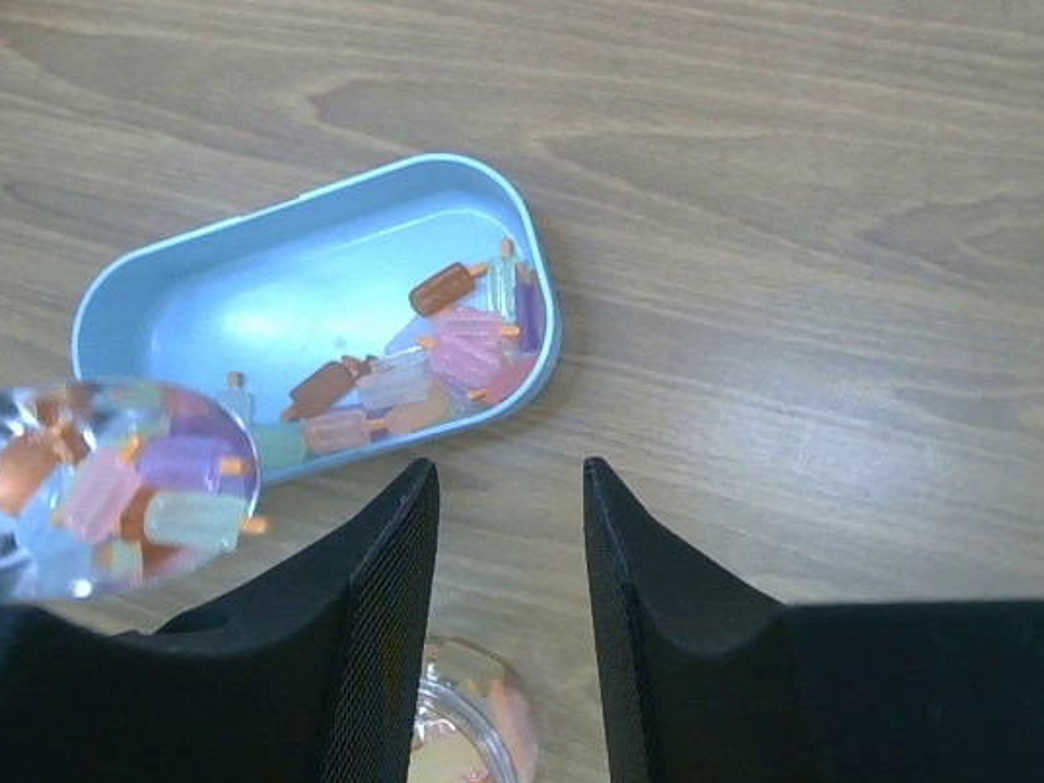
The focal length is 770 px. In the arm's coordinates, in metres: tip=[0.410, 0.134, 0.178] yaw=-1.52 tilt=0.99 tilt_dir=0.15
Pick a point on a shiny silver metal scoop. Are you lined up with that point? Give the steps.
Shiny silver metal scoop: at (72, 488)
Going straight down, the gripper lands at: (585, 468)
Gap right in the image ≈ -0.127 m
Gap up in the image ≈ -0.004 m
Image right, in the arm's axes = (cos(yaw), sin(yaw)) = (cos(-1.52), sin(-1.52)) = (0.051, -0.999)
Image up, in the arm's axes = (-sin(yaw), cos(yaw)) = (0.999, 0.051)
Move = gap right * image right + gap up * image up = -0.127 * (0.051, -0.999) + (-0.004) * (0.999, 0.051) = (-0.010, 0.127) m
Target = tip + move = (0.410, 0.134) + (-0.010, 0.127) = (0.400, 0.261) m
Distance to move = sqrt((-0.010)^2 + 0.127^2) = 0.127 m
Lined up (within 0.02 m)? 0.127 >= 0.02, so no
